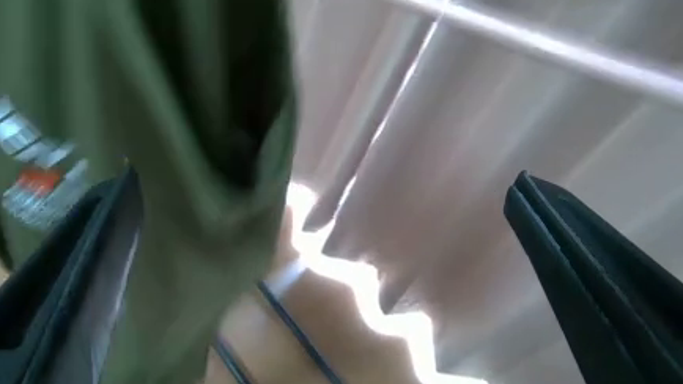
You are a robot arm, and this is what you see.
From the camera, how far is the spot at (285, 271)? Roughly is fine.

Depth: 112 centimeters.

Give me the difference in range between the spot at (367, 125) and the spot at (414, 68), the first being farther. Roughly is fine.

14 centimeters, approximately.

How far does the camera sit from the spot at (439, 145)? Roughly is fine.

Around 84 centimeters.

